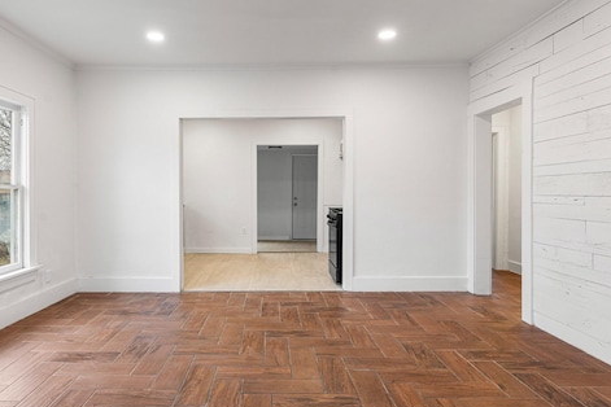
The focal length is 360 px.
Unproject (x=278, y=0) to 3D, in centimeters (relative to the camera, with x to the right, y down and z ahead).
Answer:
(-20, -142, 249)

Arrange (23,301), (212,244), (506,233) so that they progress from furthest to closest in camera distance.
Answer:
(212,244), (506,233), (23,301)

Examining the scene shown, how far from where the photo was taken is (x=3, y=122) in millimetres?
2796

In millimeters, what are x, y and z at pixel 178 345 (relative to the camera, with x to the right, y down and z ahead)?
(-899, 990, 2488)

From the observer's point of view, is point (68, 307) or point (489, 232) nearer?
point (68, 307)

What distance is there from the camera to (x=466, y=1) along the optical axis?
2679 millimetres

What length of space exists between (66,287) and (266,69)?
3087mm

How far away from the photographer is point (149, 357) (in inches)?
90.1

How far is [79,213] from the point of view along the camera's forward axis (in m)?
3.71

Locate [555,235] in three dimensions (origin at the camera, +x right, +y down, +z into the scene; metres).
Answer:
(1.81, 0.23, 2.87)

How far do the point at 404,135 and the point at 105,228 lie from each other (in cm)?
338

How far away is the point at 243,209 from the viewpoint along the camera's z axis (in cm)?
653

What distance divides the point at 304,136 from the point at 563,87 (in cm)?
426

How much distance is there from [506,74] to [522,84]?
0.26 metres

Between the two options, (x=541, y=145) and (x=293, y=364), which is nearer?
(x=293, y=364)

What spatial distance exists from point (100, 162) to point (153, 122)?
2.38ft

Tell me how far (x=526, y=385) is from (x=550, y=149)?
67.1 inches

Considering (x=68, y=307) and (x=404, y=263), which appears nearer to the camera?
(x=68, y=307)

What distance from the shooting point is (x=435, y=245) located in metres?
4.09

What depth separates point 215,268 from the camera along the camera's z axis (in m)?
5.11

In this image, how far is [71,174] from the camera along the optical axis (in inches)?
143

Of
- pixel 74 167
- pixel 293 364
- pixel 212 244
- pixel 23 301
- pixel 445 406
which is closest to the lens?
pixel 445 406

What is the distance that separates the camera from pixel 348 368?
7.41 feet
